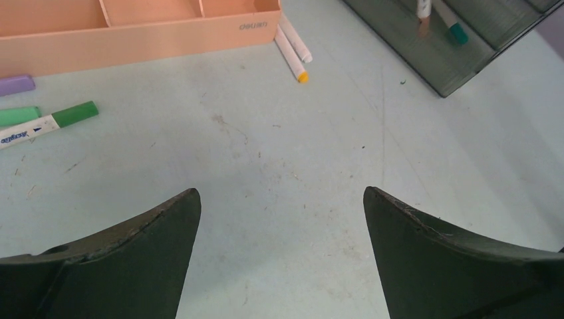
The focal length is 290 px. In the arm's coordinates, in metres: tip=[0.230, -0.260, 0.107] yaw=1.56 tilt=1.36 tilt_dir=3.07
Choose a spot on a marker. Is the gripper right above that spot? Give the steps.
Marker: pixel (30, 129)
Spot straight below the gripper: (249, 235)
Offset right in the image ~ -0.173 m
Offset up in the image ~ 0.067 m
Image right, in the arm's axes = (cos(yaw), sin(yaw)) = (cos(1.56), sin(1.56)) = (0.011, 1.000)
Image up, in the arm's axes = (-sin(yaw), cos(yaw)) = (-1.000, 0.011)
Move = offset right * image right + offset up * image up = -0.173 * (0.011, 1.000) + 0.067 * (-1.000, 0.011) = (-0.069, -0.172) m
New position = tip + move = (0.230, -0.260) + (-0.069, -0.172) = (0.161, -0.432) m
Length of the move = sqrt((-0.069)**2 + (-0.172)**2) = 0.185 m
Lined up (within 0.02 m)? 0.185 >= 0.02, so no
